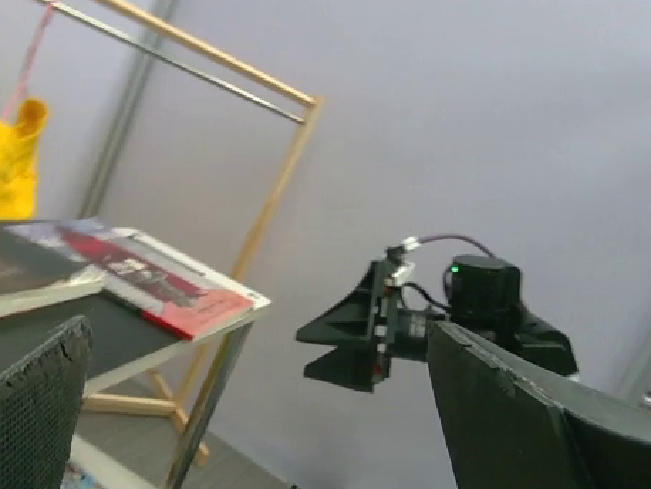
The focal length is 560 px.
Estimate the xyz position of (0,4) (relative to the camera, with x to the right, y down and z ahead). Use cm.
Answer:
(-49.2, -36.4, 80.7)

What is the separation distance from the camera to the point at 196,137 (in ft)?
3.543

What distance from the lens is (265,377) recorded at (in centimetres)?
102.6

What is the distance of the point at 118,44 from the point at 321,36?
40.0cm

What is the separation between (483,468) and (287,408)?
93.9 centimetres

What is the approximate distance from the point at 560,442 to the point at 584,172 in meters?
0.876

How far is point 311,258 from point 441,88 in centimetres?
35.8

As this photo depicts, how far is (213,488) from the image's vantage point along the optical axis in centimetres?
82.8

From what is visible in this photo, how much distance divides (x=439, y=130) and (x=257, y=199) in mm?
343

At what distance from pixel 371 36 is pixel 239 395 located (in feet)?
2.269

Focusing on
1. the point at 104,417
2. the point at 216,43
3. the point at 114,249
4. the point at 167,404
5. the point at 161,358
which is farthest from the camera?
the point at 216,43

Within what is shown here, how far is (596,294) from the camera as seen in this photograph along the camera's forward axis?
868 mm

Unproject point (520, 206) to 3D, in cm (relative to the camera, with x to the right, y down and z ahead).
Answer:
(30.4, -5.8, 90.2)

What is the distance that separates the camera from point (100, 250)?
48.9 cm

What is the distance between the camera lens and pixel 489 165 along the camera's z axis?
916mm

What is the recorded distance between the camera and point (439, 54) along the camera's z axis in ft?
3.090

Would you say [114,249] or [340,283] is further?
[340,283]

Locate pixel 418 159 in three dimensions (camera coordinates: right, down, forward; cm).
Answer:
(15.3, -14.0, 94.9)

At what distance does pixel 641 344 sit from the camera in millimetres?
850

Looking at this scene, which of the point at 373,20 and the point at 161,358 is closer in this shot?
the point at 161,358

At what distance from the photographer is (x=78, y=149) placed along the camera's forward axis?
1.082m

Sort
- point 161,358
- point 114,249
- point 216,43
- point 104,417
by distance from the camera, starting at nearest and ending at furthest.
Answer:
1. point 161,358
2. point 114,249
3. point 104,417
4. point 216,43

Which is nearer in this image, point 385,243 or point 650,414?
point 650,414
